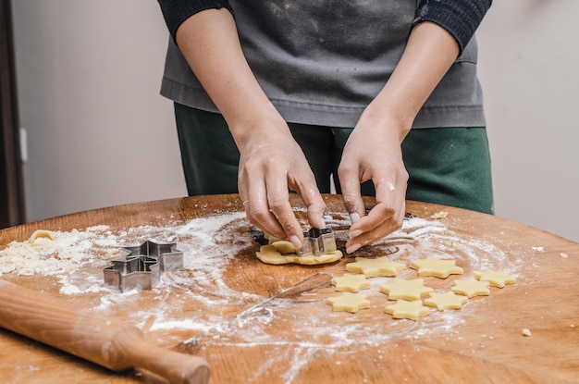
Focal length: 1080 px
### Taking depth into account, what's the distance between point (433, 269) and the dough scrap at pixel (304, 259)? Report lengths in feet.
Approximately 0.5ft.

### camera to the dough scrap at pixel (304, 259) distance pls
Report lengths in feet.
The camera is 4.2ft from the dough scrap at pixel (304, 259).

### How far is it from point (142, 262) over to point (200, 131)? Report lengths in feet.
It's about 1.4ft.

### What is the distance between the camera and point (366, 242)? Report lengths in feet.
Approximately 4.3ft.

